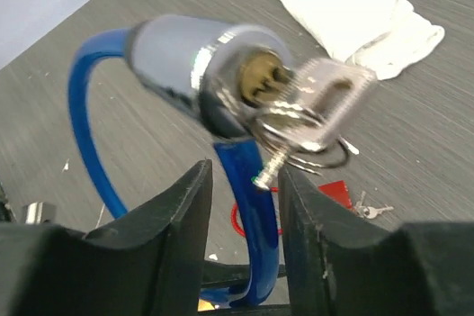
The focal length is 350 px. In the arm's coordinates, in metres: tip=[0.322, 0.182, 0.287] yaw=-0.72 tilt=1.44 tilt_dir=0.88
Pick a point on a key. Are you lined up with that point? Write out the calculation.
Key: at (371, 212)
Going straight down, the gripper lands at: (244, 168)
Offset right in the image ~ 0.078 m
Offset up in the image ~ 0.061 m (as if seen from straight overhead; perspective puts the point's pixel below the landing spot)
Image right, in the arm's axes = (cos(yaw), sin(yaw)) = (cos(-0.72), sin(-0.72)) = (0.752, -0.659)
Image up, in the arm's axes = (-sin(yaw), cos(yaw)) = (0.659, 0.752)
Move = offset right * image right + offset up * image up = 0.078 * (0.752, -0.659) + 0.061 * (0.659, 0.752) = (0.099, -0.006) m
Target = tip + move = (0.322, 0.182) + (0.099, -0.006) = (0.421, 0.176) m
Length of the move = sqrt(0.099**2 + (-0.006)**2) = 0.099 m
Lined up (within 0.02 m)? 0.099 >= 0.02, so no
